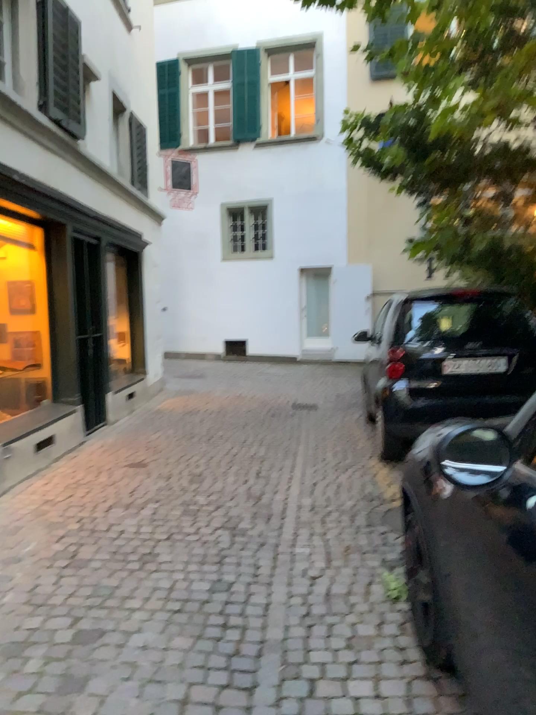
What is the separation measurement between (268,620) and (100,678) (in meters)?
0.73

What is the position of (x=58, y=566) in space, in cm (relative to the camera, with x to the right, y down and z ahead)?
(-108, 112, 307)

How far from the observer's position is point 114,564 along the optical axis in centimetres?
310

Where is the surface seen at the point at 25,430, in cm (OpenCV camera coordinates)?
(-192, 64, 471)

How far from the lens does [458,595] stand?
6.10ft

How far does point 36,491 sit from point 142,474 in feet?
2.66

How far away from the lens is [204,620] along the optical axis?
2.57m

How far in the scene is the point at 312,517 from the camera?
3.80 meters

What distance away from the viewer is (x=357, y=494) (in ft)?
13.8

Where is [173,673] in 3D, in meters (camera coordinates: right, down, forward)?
(-0.35, 1.20, 2.21)

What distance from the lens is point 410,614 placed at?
2.53 m

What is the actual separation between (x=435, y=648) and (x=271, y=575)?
0.93 meters

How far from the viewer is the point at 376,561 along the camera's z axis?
10.2 feet

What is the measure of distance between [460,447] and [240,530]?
94.1 inches

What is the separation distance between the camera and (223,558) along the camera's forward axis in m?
3.17

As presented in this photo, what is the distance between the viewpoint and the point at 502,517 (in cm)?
138
